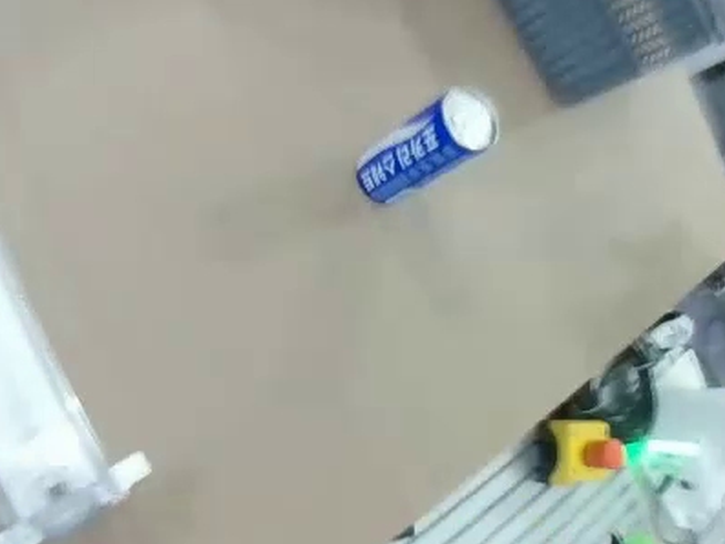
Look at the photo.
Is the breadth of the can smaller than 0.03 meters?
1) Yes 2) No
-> 2)
